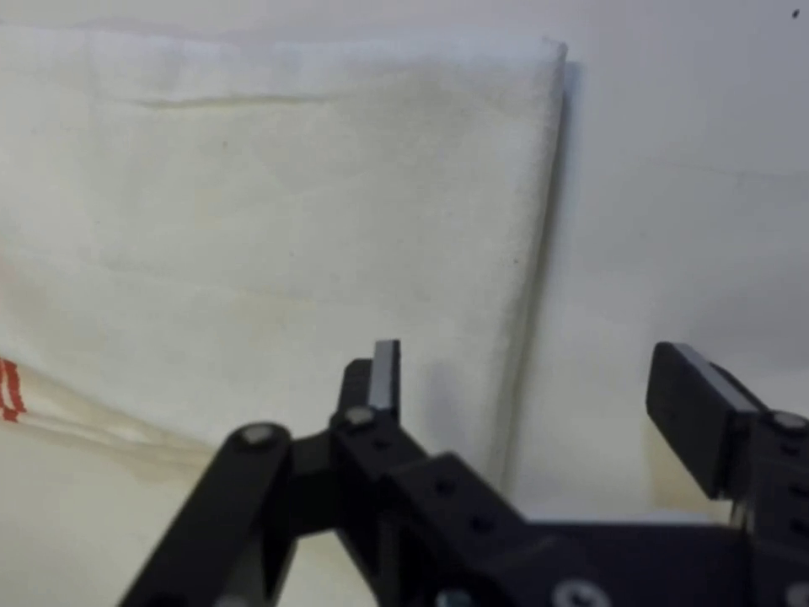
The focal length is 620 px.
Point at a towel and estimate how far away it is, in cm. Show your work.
Pixel: (184, 213)
Endpoints: (191, 448), (223, 41)
Size in pixels = √((223 - 191)² + (448 - 41)²) = 408 px
Actual size ≈ 14.9 cm
Depth = focal length × actual size / size in pixels = 620 × 14.9 / 408 = 22.6 cm
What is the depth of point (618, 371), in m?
0.169
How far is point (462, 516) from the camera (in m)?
0.088
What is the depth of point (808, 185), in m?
0.147
